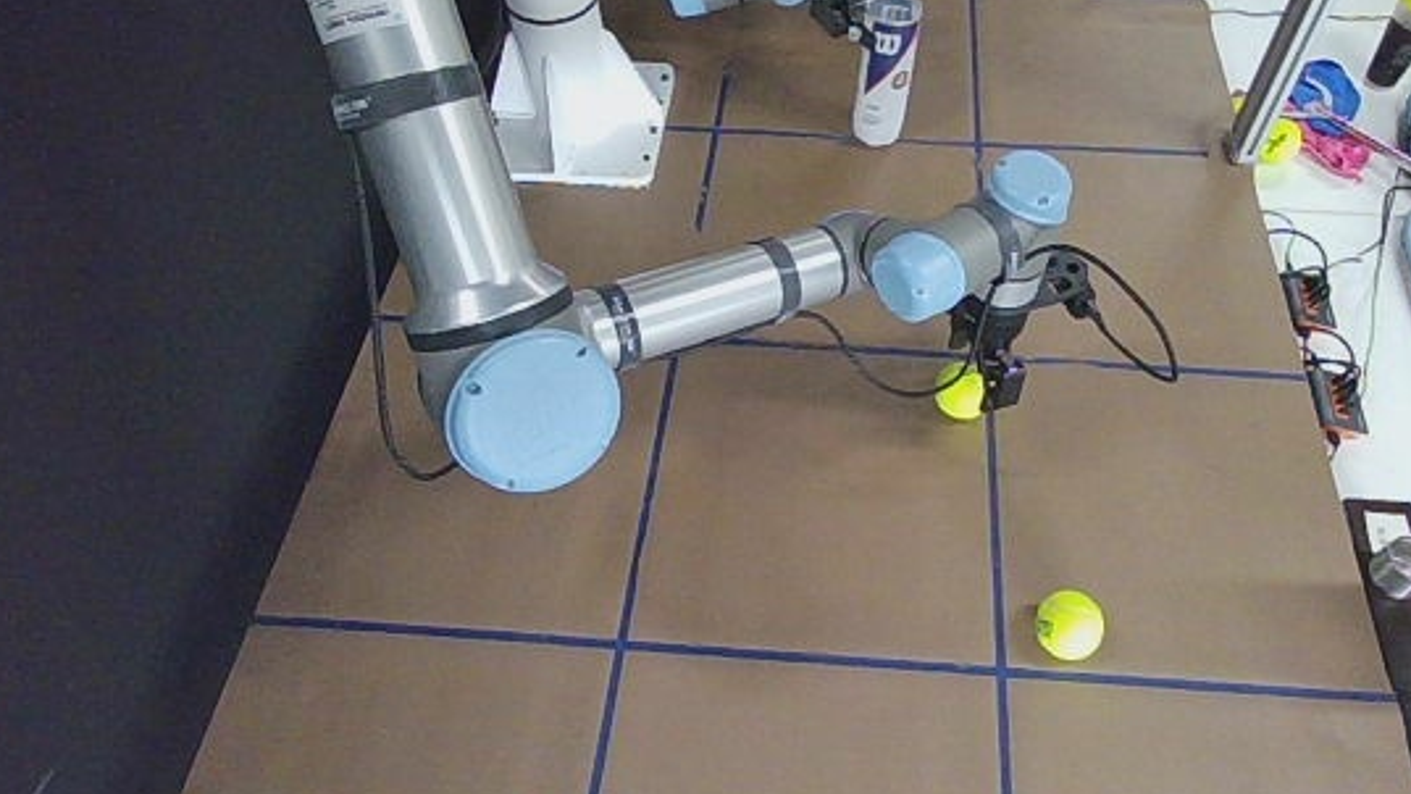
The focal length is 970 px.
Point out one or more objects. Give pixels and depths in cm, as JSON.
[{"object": "spare tennis balls on desk", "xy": [1286, 140], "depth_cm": 154.6}, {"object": "blue cloth", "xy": [1325, 93], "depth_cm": 167.8}, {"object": "metal cup", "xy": [1399, 569], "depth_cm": 108.0}]
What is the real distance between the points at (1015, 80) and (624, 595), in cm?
102.3
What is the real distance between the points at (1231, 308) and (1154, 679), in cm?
52.9
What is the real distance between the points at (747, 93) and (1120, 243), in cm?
61.9
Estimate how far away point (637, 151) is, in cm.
143.8
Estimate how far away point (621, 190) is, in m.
1.41
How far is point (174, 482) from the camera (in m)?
1.03
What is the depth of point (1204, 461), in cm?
115.3
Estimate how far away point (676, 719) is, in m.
0.98
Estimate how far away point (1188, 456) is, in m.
1.16
